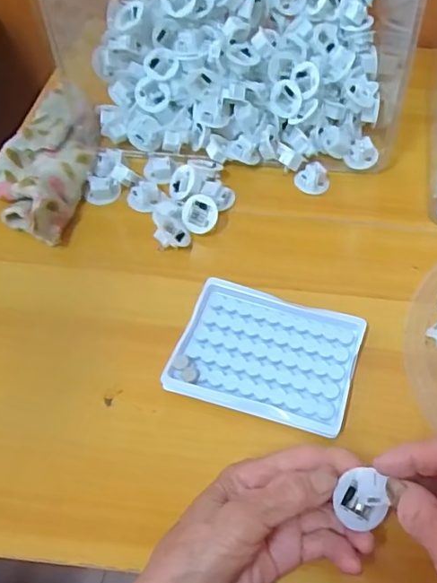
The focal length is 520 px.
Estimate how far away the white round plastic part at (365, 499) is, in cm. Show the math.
Endpoints: (361, 466), (361, 532)
Actual size ≈ 3.6 cm
Size in pixels = 532 - 466 = 66 px
Distance from the camera = focal length · actual size / size in pixels = 520 · 3.6 / 66 = 28.4 cm
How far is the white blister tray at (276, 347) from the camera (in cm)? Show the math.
Endpoints: (180, 336), (351, 385)
Actual size ≈ 13.1 cm
Size in pixels = √((351 - 180)² + (385 - 336)²) = 178 px
Distance from the camera = focal length · actual size / size in pixels = 520 · 13.1 / 178 = 38.3 cm
